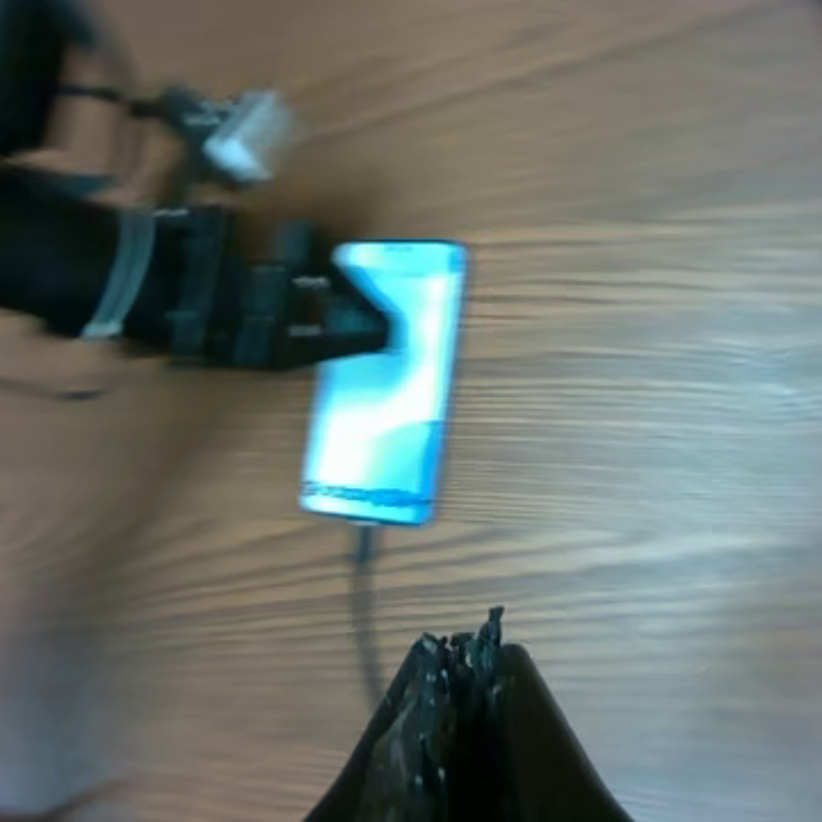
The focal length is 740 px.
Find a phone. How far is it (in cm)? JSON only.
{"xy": [384, 391], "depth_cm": 41.0}
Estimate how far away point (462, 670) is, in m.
0.082
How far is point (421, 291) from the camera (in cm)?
41.2
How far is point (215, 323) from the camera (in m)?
0.311
